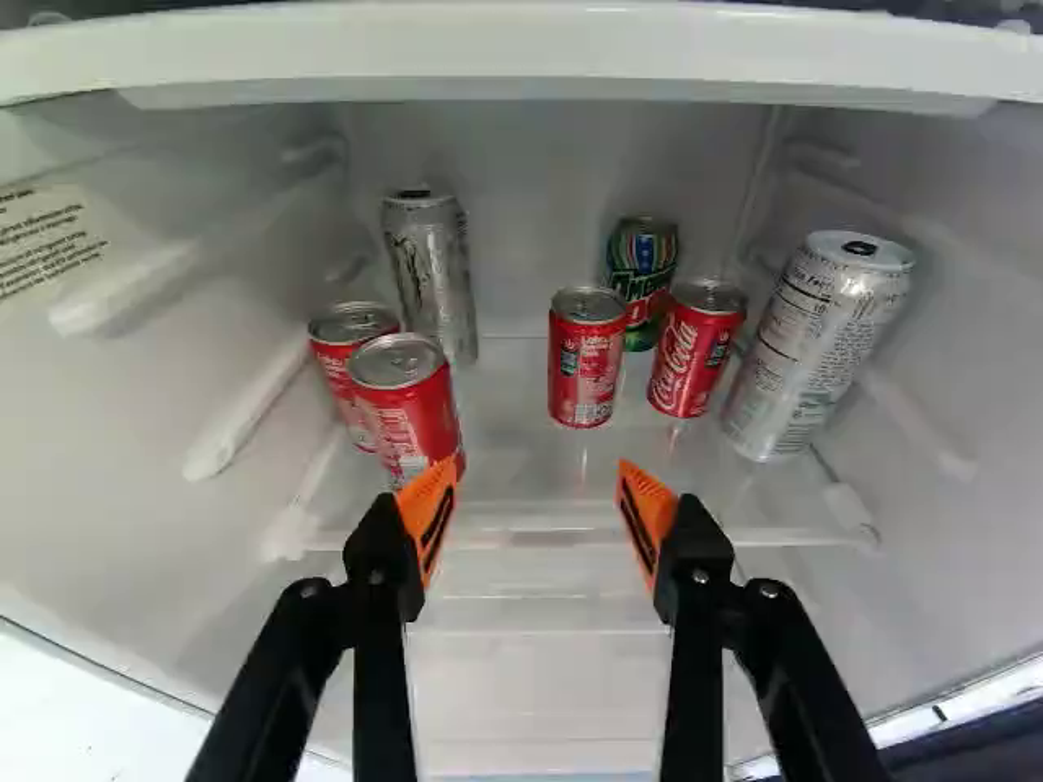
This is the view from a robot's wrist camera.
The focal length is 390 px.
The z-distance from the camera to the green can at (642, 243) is 0.336 m.
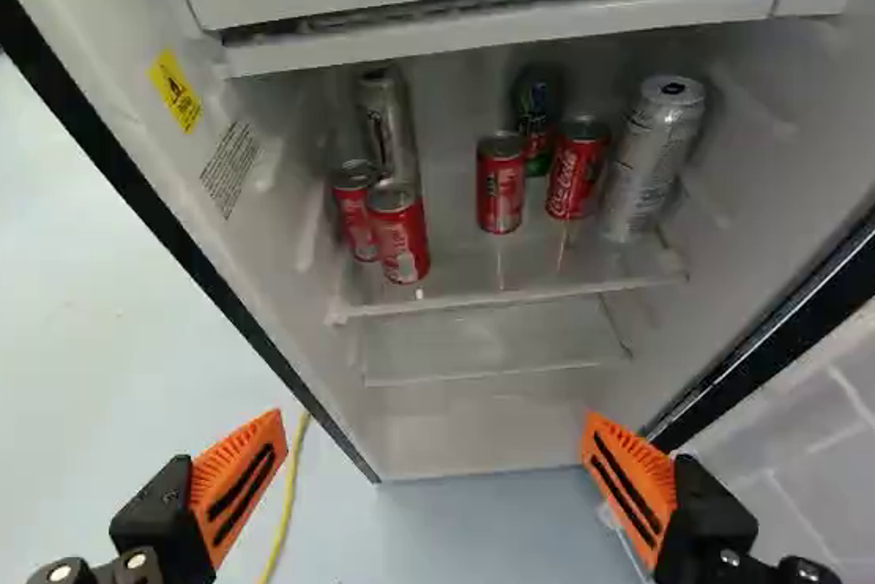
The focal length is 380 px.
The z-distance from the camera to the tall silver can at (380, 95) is 0.402 m.
